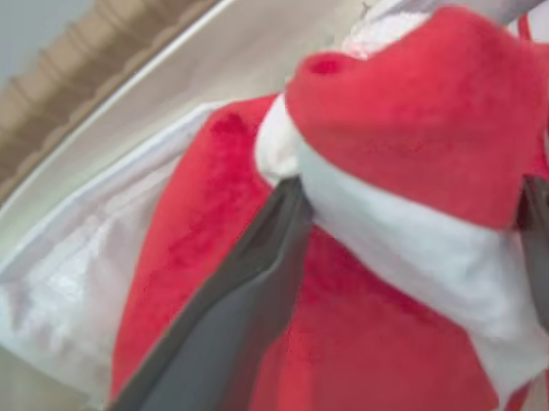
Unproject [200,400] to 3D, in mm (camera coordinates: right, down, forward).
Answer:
(-9, 24, 69)

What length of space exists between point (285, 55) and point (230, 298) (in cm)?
6.2

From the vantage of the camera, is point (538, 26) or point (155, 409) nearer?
point (155, 409)

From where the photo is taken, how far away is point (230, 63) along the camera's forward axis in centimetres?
11.1

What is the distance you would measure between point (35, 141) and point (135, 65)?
2.2cm

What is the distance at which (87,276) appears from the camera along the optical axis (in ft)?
0.38

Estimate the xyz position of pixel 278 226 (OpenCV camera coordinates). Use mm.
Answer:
(1, 3, 90)

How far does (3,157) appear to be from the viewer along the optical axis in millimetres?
101

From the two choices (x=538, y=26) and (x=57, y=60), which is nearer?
(x=57, y=60)

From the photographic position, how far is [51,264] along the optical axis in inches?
4.41

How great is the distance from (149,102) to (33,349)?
5.5cm

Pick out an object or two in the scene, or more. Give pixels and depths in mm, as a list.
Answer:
- thin white liner [51,294]: 114 mm

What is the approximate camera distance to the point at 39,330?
115 millimetres

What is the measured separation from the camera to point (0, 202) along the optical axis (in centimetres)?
10.4

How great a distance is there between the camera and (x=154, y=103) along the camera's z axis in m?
0.11

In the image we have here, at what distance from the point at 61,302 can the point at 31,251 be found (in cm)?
1.3

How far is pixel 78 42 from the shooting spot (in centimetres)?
9.6
